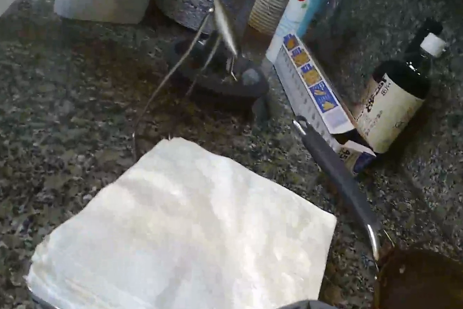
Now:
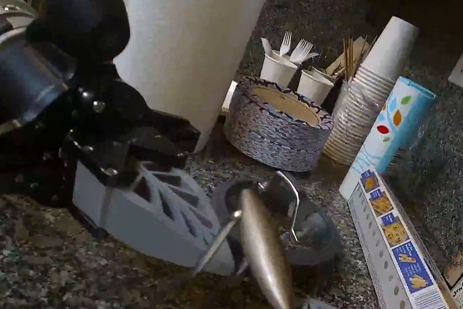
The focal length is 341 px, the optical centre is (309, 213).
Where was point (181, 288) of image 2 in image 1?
[153, 113]
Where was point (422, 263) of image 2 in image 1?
[331, 94]
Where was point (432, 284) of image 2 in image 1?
[337, 105]
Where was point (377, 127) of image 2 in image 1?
out of view
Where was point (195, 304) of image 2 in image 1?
[167, 124]
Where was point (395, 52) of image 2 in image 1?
out of view
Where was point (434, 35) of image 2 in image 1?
out of view
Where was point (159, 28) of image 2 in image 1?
out of view
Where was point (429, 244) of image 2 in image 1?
[343, 99]
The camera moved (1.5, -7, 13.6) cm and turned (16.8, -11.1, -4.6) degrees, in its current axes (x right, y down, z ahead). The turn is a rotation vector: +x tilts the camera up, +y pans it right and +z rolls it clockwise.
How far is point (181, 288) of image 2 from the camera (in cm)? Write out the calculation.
Match in image 1: (153, 113)
Lens distortion: too large to triangulate
Estimated depth: about 28.7 cm
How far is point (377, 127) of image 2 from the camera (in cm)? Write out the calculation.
Match in image 1: out of view, so can't triangulate
Estimated depth: about 53.1 cm
